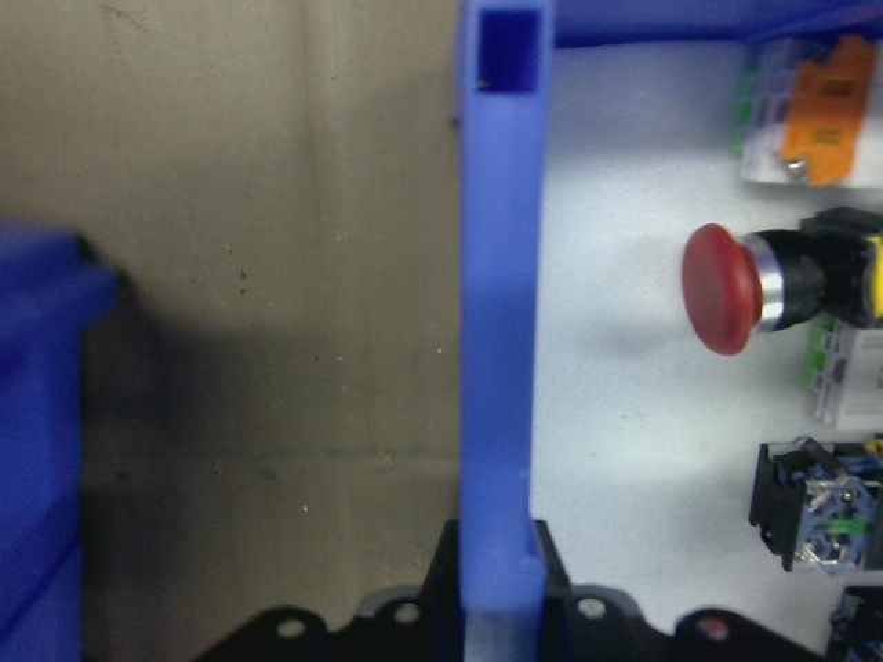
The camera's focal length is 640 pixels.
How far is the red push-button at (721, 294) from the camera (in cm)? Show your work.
Real size ~ 4.5 cm
Edges: (709, 223), (731, 354)
Apparent size = sqrt((731 - 709)**2 + (354 - 223)**2) = 133 px
Depth = focal length * real size / apparent size = 640 * 4.5 / 133 = 21.7 cm
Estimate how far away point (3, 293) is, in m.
0.17
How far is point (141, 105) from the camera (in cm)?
21.5
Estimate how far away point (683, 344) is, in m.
0.24
